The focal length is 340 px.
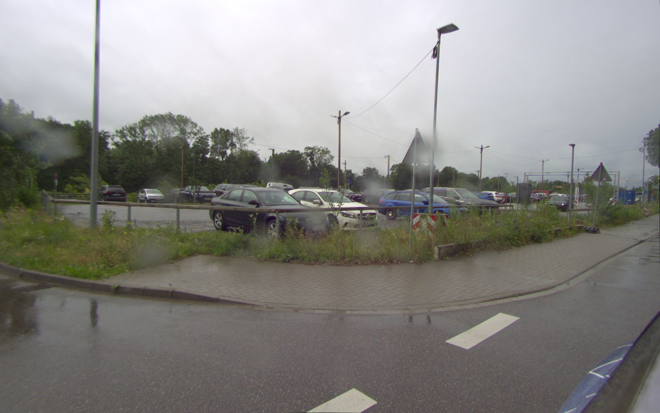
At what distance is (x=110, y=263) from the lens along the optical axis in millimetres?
6491

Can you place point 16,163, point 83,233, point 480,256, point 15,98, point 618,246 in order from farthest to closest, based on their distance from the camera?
point 16,163 → point 15,98 → point 618,246 → point 83,233 → point 480,256

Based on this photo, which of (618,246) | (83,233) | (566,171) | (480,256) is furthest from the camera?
(566,171)

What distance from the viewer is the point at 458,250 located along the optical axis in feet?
26.9

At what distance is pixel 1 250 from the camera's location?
7408 mm

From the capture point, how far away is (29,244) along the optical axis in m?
7.18

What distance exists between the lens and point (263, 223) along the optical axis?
959 centimetres

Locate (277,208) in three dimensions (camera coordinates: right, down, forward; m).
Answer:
(-1.16, 0.14, 8.32)

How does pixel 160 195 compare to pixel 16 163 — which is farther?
pixel 160 195

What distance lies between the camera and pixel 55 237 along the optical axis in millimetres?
7810

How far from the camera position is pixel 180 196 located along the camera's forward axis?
26725 millimetres

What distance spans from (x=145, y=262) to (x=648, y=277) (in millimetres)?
9771

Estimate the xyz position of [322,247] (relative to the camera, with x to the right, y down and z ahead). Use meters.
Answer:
(-0.08, 1.00, 7.82)

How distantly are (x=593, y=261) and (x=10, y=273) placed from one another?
12.2 metres

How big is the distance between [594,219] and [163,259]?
70.1ft

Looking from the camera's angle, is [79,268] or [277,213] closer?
[79,268]

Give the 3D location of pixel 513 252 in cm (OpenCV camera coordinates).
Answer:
(525, 134, 953)

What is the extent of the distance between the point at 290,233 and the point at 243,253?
45.7 inches

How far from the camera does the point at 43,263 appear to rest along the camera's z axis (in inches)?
254

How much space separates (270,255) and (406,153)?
13.0 feet

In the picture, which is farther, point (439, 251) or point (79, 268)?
point (439, 251)

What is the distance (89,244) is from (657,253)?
14398 millimetres

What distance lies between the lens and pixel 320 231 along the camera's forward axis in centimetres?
822
